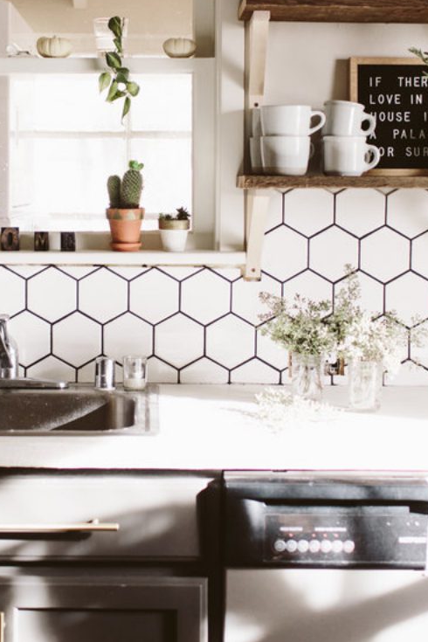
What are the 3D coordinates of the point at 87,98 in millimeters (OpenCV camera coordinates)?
(-321, -567, 2329)

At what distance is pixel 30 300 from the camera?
2355 mm

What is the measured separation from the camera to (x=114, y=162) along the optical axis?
7.74 ft

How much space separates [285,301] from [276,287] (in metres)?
0.07

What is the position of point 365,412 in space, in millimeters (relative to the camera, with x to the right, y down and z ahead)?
(328, 197, 2093)

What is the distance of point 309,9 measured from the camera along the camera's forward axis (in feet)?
6.72

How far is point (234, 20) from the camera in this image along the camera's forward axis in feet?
7.36

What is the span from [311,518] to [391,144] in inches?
39.4

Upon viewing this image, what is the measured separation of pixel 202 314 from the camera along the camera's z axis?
2.38 m

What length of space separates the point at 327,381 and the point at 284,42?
33.3 inches

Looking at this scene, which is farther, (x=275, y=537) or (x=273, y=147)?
(x=273, y=147)

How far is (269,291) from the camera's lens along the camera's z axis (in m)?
2.37

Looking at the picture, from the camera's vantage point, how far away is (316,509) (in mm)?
1790

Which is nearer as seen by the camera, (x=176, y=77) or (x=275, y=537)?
(x=275, y=537)

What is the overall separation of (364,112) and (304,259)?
0.39m

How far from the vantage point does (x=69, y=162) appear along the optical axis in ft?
7.70

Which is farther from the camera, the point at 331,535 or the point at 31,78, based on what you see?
the point at 31,78

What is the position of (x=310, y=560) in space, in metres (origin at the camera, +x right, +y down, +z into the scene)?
(0.18, 0.44, 1.79)

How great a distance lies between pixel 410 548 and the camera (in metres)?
1.80

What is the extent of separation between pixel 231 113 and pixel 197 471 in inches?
36.5

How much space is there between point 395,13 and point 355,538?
1.14 meters
